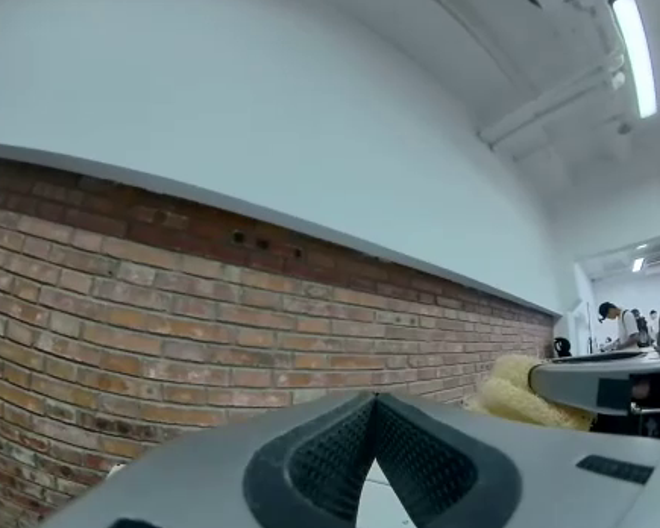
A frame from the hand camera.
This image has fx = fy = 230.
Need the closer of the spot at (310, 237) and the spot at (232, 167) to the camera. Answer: The spot at (232, 167).
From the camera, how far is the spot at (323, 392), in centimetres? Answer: About 68.0 centimetres.
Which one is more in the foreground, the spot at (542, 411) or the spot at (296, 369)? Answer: The spot at (542, 411).
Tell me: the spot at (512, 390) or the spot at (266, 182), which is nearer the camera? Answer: The spot at (512, 390).
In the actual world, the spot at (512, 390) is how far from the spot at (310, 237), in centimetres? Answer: About 74.4 centimetres.
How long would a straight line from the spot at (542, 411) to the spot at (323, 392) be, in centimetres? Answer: About 67.7 centimetres.
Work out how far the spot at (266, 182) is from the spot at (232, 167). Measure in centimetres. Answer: About 10.0 centimetres.
